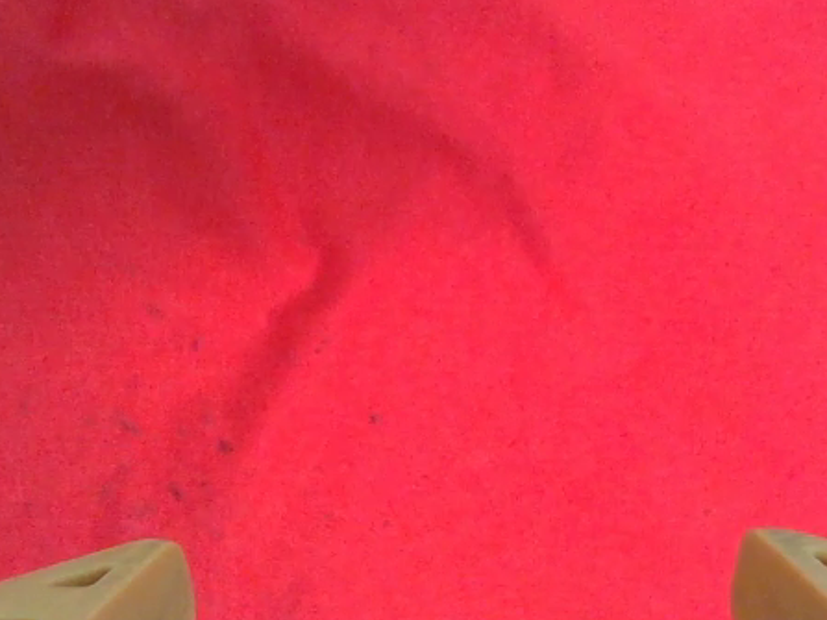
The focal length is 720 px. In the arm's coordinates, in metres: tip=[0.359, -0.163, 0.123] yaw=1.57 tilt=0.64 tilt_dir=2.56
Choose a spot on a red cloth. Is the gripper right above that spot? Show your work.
Red cloth: at (443, 250)
Where the gripper would land: (305, 459)
Error right in the picture ≈ 0.037 m
Error up in the picture ≈ 0.057 m
Picture right, in the arm's axes = (cos(yaw), sin(yaw)) = (cos(1.57), sin(1.57)) = (0.001, 1.000)
Picture up, in the arm's axes = (-sin(yaw), cos(yaw)) = (-1.000, 0.001)
Move = error right × picture right + error up × picture up = 0.037 × (0.001, 1.000) + 0.057 × (-1.000, 0.001) = (-0.057, 0.037) m
Goal = tip + move = (0.359, -0.163) + (-0.057, 0.037) = (0.302, -0.126) m
Length of the move = √((-0.057)² + 0.037²) = 0.068 m
Lined up (within 0.02 m)? 0.068 ≥ 0.02, so no
